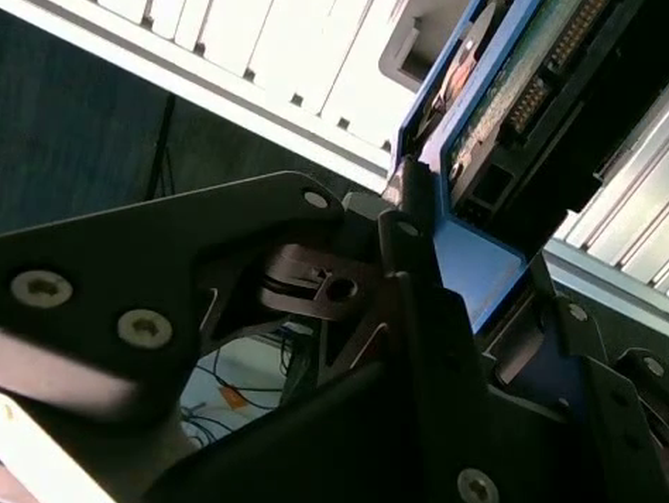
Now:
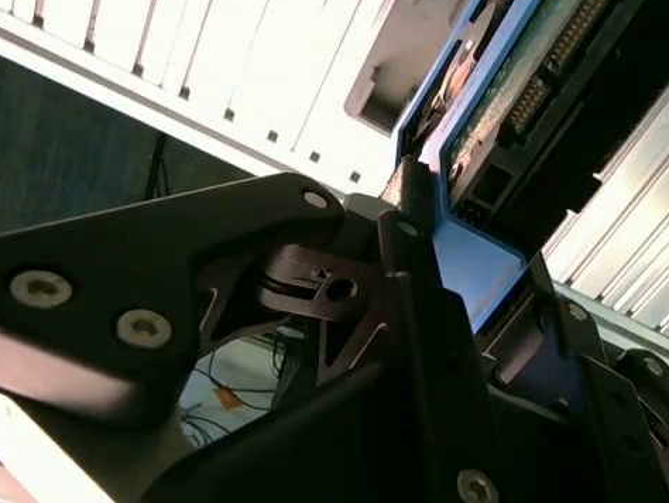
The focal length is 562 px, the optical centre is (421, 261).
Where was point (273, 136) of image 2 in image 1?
[297, 99]
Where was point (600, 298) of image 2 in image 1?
[652, 284]
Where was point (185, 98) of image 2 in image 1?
[200, 55]
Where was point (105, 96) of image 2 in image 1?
[109, 52]
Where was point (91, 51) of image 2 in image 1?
[94, 0]
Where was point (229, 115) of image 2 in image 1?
[249, 75]
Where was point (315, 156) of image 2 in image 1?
[344, 122]
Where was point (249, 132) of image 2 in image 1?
[270, 95]
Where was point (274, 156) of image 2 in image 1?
[298, 121]
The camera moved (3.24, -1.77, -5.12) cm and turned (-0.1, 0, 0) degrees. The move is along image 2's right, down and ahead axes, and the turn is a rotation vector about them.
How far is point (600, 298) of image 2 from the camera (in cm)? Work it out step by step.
Same point in image 1: (652, 284)
Lens distortion: small
Corrected for the turn = (652, 284) rotated by (0.1, 0, 0) degrees = (652, 283)
Parallax in x = 652 − 600 = 52 px
Pixels from centre = 652 − 421 = 231 px
Depth = (focal length × move right − pixels from centre × move ahead) ÷ parallax = (562 × 3.24 − 231 × (-5.12)) ÷ 52 = (1820.88 − (-1182.72)) ÷ 52 = 3003.6 ÷ 52 = 57.8 cm
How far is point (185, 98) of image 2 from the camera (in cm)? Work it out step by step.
Same point in image 1: (200, 55)
Lens distortion: small
Corrected for the turn = (200, 55) rotated by (0.1, 0, 0) degrees = (200, 54)
Parallax in y = 54 − 98 = -44 px
Pixels from centre = 54 − 261 = -207 px
Depth = (focal length × move down − pixels from centre × move ahead) ÷ parallax = (562 × (-1.77) − (-207) × (-5.12)) ÷ (-44) = (-994.74 − 1059.84) ÷ (-44) = -2054.58 ÷ (-44) = 46.7 cm
